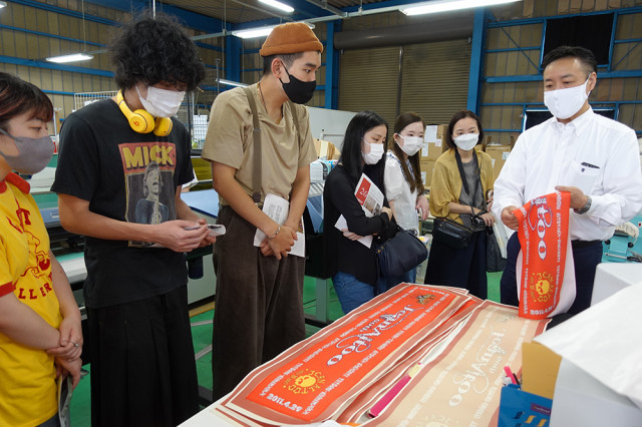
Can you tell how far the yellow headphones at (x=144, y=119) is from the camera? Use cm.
139.1 cm
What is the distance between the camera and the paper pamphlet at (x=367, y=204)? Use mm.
2124 mm
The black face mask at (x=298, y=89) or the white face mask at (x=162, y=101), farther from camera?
the black face mask
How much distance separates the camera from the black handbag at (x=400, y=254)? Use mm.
2102 mm
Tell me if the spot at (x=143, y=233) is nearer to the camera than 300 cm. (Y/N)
Y
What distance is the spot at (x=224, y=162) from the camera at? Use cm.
162.3 cm
